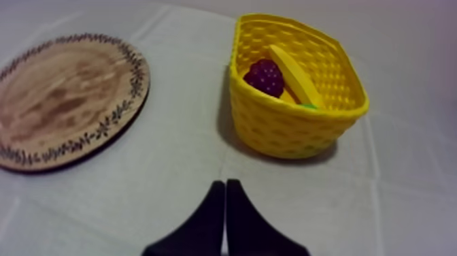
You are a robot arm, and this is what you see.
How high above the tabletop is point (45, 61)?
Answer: 0 millimeters
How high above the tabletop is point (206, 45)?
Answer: 0 millimeters
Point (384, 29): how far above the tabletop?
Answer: 97 millimeters
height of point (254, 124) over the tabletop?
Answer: 54 millimeters
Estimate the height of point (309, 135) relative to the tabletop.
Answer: 63 millimeters
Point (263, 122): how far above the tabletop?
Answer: 63 millimeters
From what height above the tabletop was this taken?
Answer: 261 millimeters
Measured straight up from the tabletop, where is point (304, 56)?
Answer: 47 millimeters
